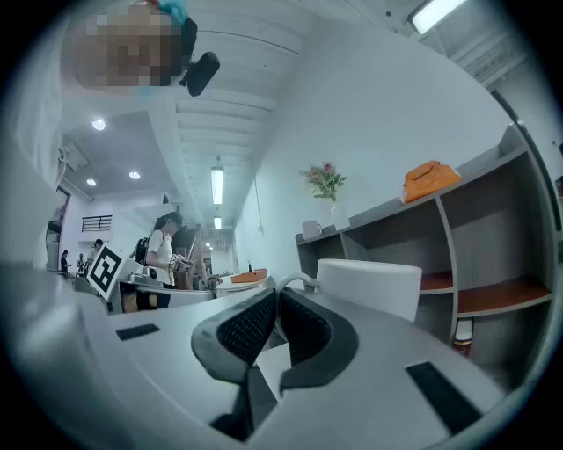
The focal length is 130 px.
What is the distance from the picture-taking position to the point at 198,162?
2137 mm

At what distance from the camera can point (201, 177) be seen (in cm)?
255.0

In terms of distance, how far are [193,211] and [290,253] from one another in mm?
3862

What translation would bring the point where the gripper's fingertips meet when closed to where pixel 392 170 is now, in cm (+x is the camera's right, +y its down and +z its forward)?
(40.4, -24.6, 26.5)

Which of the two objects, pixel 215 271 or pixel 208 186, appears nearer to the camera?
pixel 208 186

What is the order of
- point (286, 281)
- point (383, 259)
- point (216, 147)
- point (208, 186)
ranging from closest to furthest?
point (286, 281), point (383, 259), point (216, 147), point (208, 186)

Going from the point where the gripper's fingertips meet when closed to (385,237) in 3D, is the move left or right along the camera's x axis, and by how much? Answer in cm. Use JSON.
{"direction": "right", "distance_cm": 39.3}

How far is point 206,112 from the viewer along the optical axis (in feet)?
4.180

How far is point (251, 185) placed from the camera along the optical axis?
7.676 ft

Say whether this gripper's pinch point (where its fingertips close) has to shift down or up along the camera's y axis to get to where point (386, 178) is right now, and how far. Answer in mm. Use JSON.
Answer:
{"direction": "up", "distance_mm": 219}

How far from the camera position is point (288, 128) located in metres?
1.042

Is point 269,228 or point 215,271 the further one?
point 215,271

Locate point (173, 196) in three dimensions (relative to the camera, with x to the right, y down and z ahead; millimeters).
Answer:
(-2982, -773, 3080)

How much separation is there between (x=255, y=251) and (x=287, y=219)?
50.40 inches

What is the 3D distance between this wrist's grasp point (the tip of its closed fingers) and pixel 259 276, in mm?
1191

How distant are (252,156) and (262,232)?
1.365 m

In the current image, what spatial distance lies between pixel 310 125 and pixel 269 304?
39.97 inches

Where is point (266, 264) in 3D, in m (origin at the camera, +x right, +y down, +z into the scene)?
(-0.200, 0.538, 1.739)

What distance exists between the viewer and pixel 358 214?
1.711ft

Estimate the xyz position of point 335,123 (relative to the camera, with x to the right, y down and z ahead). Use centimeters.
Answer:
(28.9, -53.4, 57.7)

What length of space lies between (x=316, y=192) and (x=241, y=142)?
6.603 ft

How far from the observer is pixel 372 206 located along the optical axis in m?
0.460

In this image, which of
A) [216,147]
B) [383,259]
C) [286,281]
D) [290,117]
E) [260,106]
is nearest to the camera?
[286,281]

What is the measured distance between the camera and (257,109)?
1401 millimetres

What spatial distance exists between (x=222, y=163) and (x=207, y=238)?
93.44 inches

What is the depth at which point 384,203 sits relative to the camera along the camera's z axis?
1.350 ft
